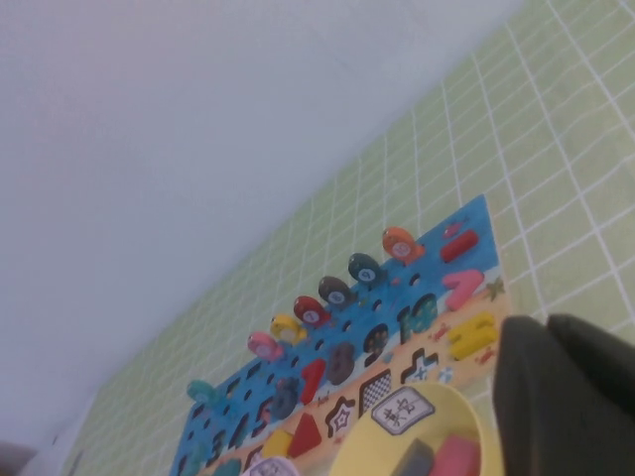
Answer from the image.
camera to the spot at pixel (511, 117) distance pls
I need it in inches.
21.7 in
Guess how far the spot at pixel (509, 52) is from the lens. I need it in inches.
25.0 in
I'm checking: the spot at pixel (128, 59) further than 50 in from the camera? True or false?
False
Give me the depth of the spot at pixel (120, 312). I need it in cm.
100.1 cm
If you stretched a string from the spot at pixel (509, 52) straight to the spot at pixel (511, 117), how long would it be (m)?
0.123 m
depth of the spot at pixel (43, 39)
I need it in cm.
73.4 cm
